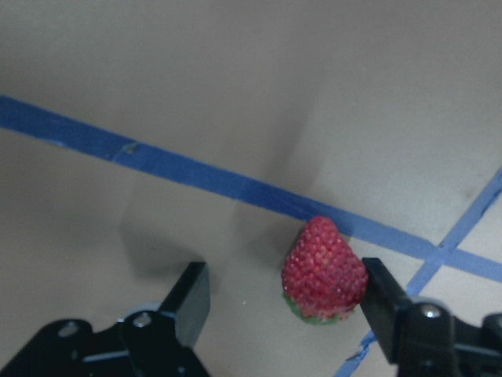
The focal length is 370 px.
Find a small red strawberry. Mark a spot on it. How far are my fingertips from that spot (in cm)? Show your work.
Where the fingertips would meet: pixel (283, 276), depth ≈ 15.9 cm
Small red strawberry: pixel (325, 276), depth ≈ 12.8 cm
Forward = object depth − fingertip depth = 12.8 − 15.9 = -3.1 cm
Right of the fingertips ≈ 1.2 cm
Down from the fingertips ≈ -0.7 cm
Distance = √(forward² + right² + down²) = √((-3.1)² + 1.2² + (-0.7)²) = 3.4 cm
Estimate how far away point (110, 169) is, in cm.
11.9
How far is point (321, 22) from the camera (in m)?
0.109
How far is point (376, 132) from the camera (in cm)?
13.0
